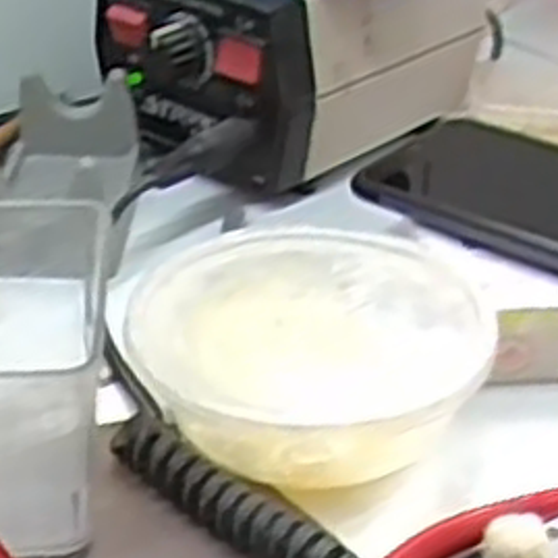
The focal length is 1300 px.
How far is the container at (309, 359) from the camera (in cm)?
38.7
